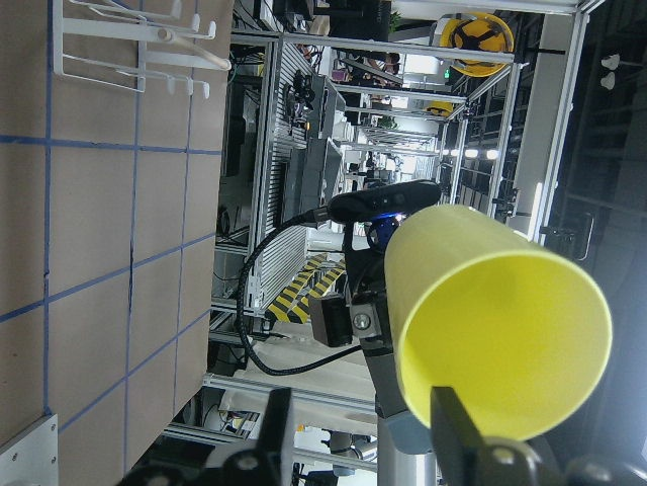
Input: What about the bright yellow IKEA cup, within 0.06 m of the jaw tips?
Output: no
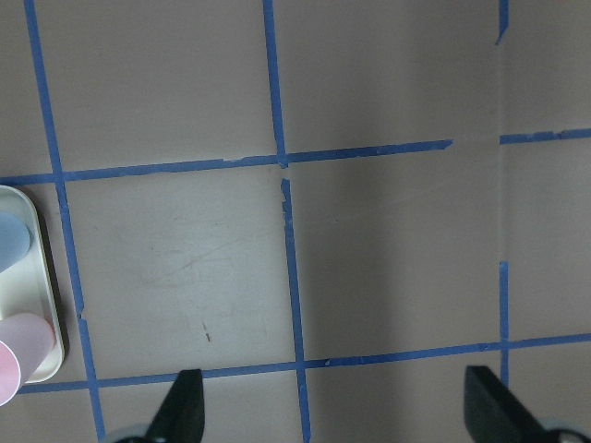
Input: What about the pink cup, within 0.2 m of the jaw tips?
Output: no
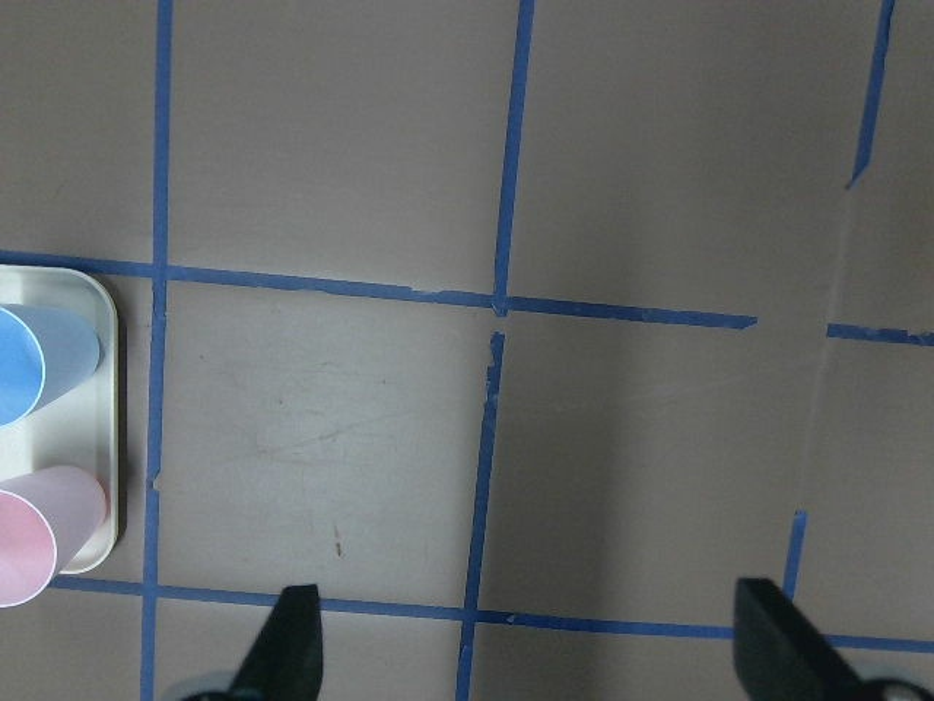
Input: What about the pink cup, within 0.7 m of the jaw tips?
Output: yes
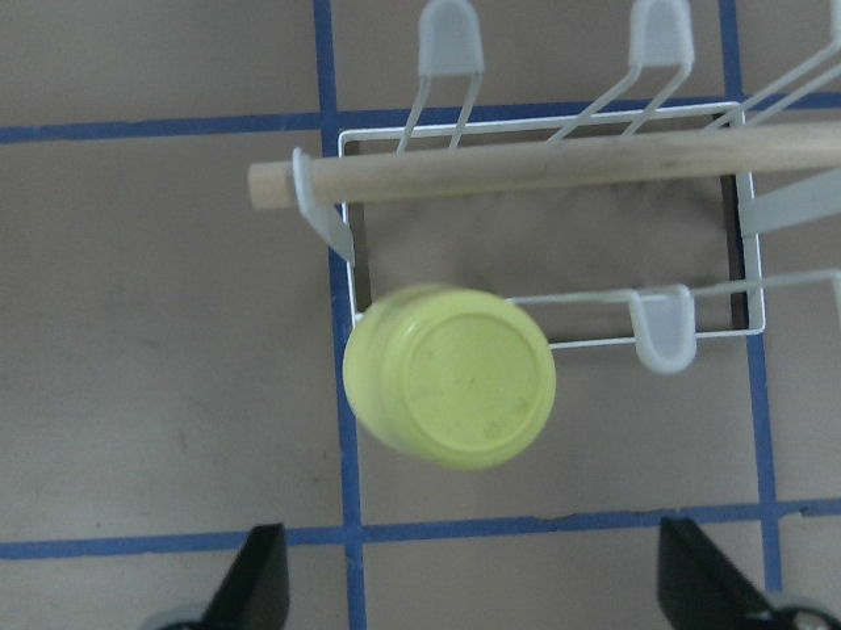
Input: What about the bright yellow IKEA cup, within 0.037 m of the jaw tips?
Output: no
